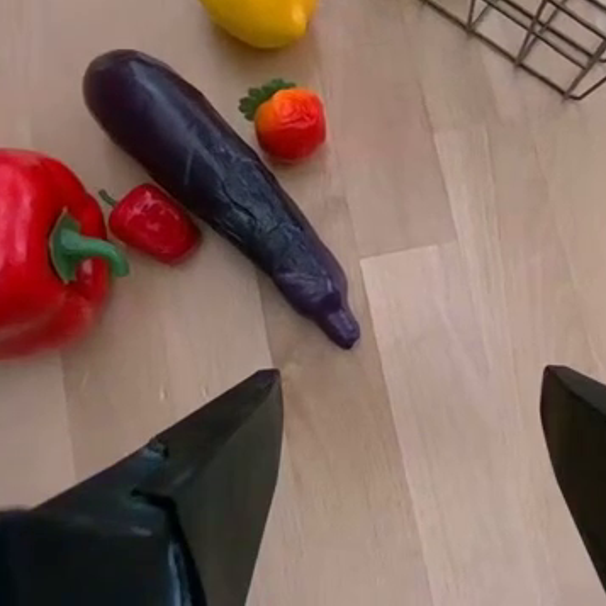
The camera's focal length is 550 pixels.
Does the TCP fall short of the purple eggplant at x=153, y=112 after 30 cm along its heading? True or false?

False

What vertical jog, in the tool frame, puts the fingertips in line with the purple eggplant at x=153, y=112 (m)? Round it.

Up 0.05 m

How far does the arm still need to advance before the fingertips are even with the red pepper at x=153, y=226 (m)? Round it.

About 0.14 m

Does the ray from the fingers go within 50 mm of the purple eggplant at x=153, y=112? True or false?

False

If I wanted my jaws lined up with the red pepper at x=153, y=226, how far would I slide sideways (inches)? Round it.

Left 4 in

